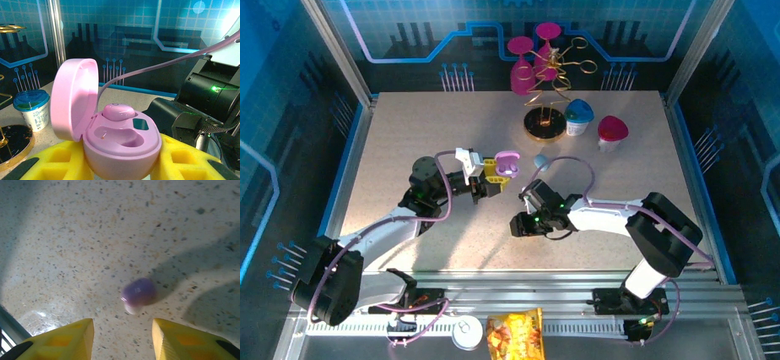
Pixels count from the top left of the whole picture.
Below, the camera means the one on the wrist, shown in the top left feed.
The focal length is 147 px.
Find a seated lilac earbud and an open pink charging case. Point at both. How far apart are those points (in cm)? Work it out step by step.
Seated lilac earbud: pixel (118, 111), depth ≈ 8.7 cm
Open pink charging case: pixel (120, 146), depth ≈ 6.0 cm
Difference across the image ≈ 1.0 cm
Depth difference = 8.7 − 6.0 = 2.7 cm
Straight-line distance = √(difference across the image² + depth difference²) = √(1.0² + 2.7²) = 2.9 cm
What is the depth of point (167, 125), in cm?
14.0
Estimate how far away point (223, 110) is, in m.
0.171
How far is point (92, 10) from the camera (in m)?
0.678
